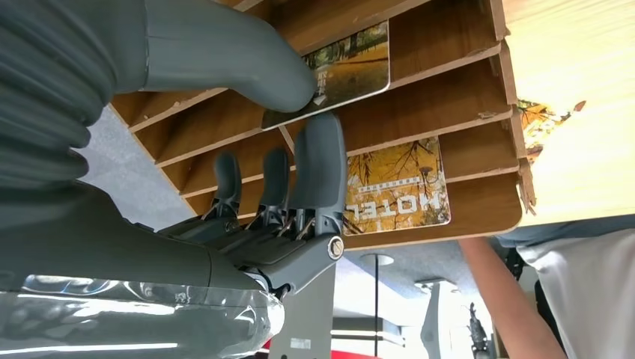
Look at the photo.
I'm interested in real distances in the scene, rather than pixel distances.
The spot at (409,21) and the spot at (398,69) sit about 0.04 meters from each other.
The actual distance between the spot at (351,209) and the spot at (147,98) is close to 0.15 meters.
Judging by eye, the spot at (198,203) is 0.25 meters from the camera.
From where the picture was taken, the spot at (147,98) is about 0.21 meters away.
The spot at (398,69) has a depth from the camera of 0.15 meters.
The camera sees the spot at (353,212) at a depth of 0.19 meters.
